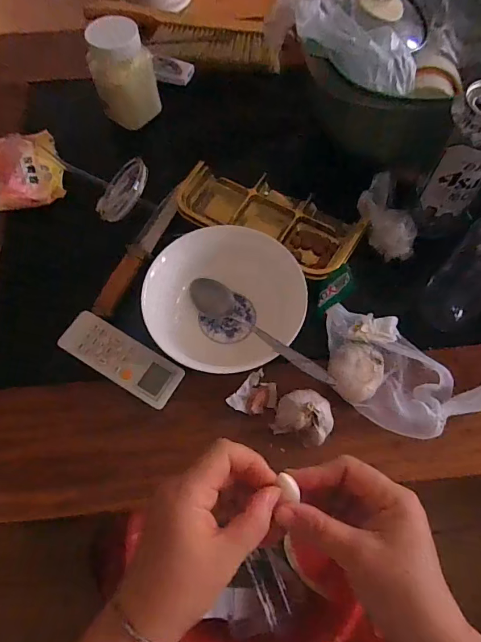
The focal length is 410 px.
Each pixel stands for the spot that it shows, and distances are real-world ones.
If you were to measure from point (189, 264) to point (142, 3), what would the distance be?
1338 millimetres

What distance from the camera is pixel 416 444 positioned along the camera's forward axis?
1.327 feet

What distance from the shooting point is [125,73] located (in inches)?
20.14

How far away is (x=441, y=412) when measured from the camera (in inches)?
15.27

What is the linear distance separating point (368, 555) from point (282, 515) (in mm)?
56

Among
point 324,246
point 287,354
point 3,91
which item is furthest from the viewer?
point 3,91

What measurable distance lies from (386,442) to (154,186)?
0.540 metres

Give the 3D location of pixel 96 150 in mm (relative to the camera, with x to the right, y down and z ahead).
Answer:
(-226, -267, 649)

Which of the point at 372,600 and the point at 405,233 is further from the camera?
the point at 405,233

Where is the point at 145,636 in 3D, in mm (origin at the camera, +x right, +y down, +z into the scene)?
(-52, 173, 227)

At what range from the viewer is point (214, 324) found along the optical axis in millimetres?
450

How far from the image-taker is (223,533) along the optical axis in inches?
9.98

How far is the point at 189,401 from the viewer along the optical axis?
0.415 meters

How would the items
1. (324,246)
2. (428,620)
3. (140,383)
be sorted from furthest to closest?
1. (324,246)
2. (140,383)
3. (428,620)

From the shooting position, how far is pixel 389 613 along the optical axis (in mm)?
244

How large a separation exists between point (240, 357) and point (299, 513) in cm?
18.4

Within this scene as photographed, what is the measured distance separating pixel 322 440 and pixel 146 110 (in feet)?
1.593

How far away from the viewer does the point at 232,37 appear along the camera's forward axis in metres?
0.627

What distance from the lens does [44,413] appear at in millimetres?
416

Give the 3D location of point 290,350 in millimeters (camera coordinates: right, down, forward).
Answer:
(45, 27, 371)

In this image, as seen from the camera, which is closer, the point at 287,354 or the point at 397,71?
the point at 287,354

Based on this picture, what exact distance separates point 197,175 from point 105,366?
0.255 metres
